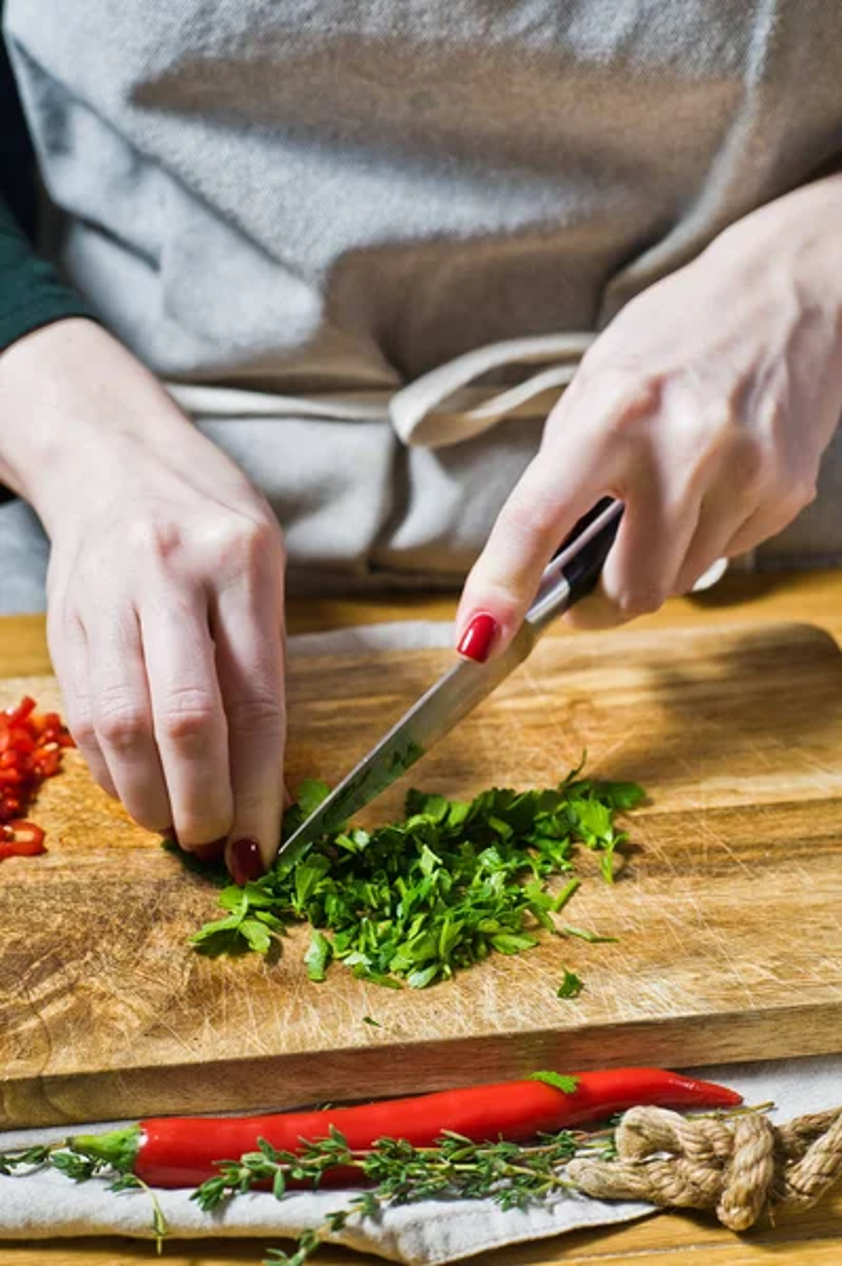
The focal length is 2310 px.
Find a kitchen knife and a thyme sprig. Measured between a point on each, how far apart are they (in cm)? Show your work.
Kitchen knife: pixel (465, 684), depth ≈ 67.1 cm
Thyme sprig: pixel (408, 1176), depth ≈ 56.0 cm
Difference across the image ≈ 11.8 cm
Depth difference = 67.1 − 56.0 = 11.1 cm
Straight-line distance = √(difference across the image² + depth difference²) = √(11.8² + 11.1²) = 16.2 cm
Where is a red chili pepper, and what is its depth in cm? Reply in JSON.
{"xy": [399, 1119], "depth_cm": 57.4}
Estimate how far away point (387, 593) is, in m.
0.820
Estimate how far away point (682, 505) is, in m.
0.681
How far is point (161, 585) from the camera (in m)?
0.633
